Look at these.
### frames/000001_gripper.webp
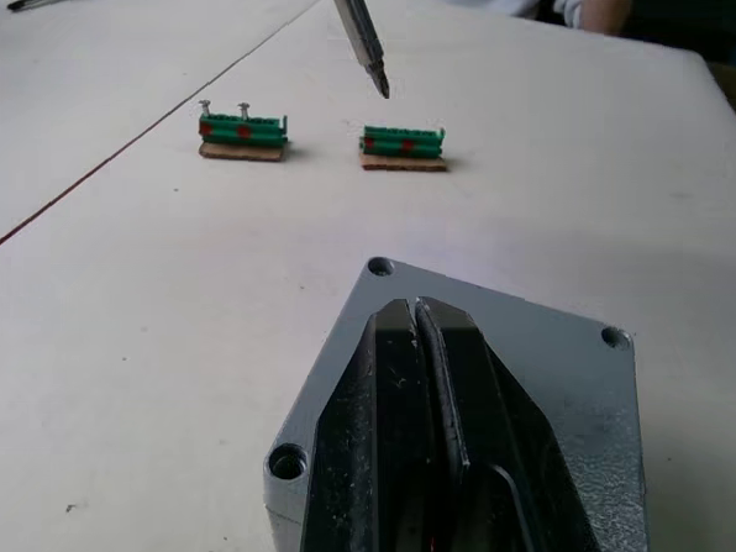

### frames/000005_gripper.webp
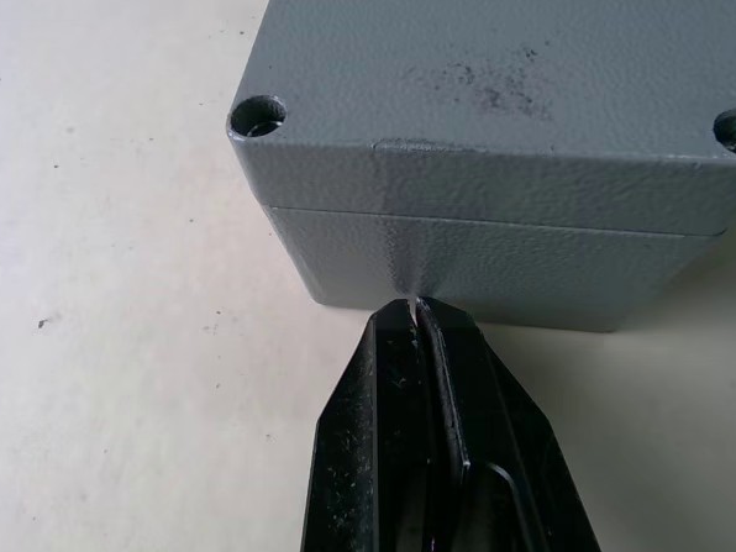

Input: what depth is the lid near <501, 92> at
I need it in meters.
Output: 0.065 m.
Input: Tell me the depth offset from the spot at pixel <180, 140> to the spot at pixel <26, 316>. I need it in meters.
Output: -0.021 m.
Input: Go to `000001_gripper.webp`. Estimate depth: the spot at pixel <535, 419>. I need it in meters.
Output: 0.067 m.
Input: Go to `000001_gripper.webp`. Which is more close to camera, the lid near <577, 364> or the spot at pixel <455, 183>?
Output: The lid near <577, 364>.
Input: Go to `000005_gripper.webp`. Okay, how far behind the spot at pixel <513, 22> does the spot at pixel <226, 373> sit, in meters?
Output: 0.038 m.
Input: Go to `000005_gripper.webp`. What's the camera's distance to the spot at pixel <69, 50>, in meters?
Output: 0.166 m.
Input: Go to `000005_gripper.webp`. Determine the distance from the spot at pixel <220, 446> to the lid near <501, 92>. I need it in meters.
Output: 0.087 m.
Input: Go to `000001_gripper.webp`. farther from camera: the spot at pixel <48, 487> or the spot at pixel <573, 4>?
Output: The spot at pixel <573, 4>.
